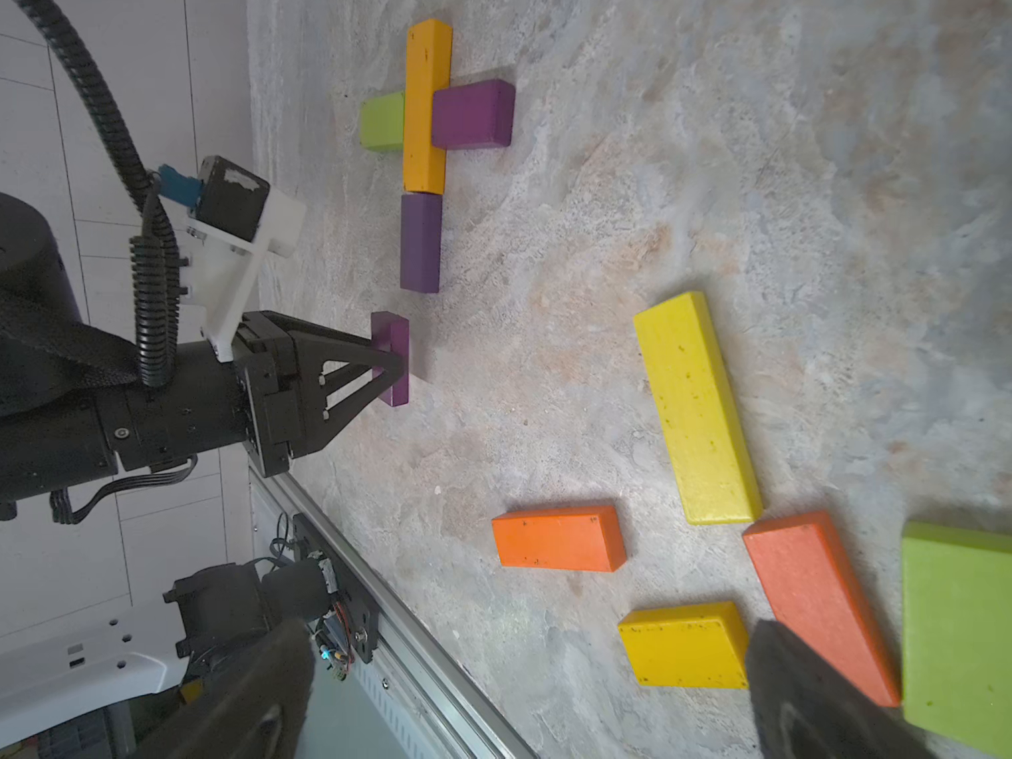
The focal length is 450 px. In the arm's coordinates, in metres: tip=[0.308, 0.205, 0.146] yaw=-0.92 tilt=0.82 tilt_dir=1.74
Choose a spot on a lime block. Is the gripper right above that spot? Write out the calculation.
Lime block: at (383, 122)
Going straight down, the gripper lands at: (737, 491)
Error right in the picture ≈ -0.255 m
Error up in the picture ≈ 0.198 m
Picture right, in the arm's axes = (cos(yaw), sin(yaw)) = (cos(-0.92), sin(-0.92)) = (0.606, -0.796)
Picture up, in the arm's axes = (-sin(yaw), cos(yaw)) = (0.796, 0.606)
Move = error right × picture right + error up × picture up = -0.255 × (0.606, -0.796) + 0.198 × (0.796, 0.606) = (0.003, 0.323) m
Target = tip + move = (0.308, 0.205) + (0.003, 0.323) = (0.311, 0.528) m
Length of the move = √(0.003² + 0.323²) = 0.323 m
Lined up (within 0.02 m)? 0.323 ≥ 0.02, so no
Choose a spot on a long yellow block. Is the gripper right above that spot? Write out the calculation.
Long yellow block: at (427, 106)
Going straight down, the gripper lands at: (737, 491)
Error right in the picture ≈ -0.200 m
Error up in the picture ≈ 0.193 m
Picture right, in the arm's axes = (cos(yaw), sin(yaw)) = (cos(-0.92), sin(-0.92)) = (0.606, -0.796)
Picture up, in the arm's axes = (-sin(yaw), cos(yaw)) = (0.796, 0.606)
Move = error right × picture right + error up × picture up = -0.200 × (0.606, -0.796) + 0.193 × (0.796, 0.606) = (0.032, 0.276) m
Target = tip + move = (0.308, 0.205) + (0.032, 0.276) = (0.340, 0.481) m
Length of the move = √(0.032² + 0.276²) = 0.278 m
Lined up (within 0.02 m)? 0.278 ≥ 0.02, so no
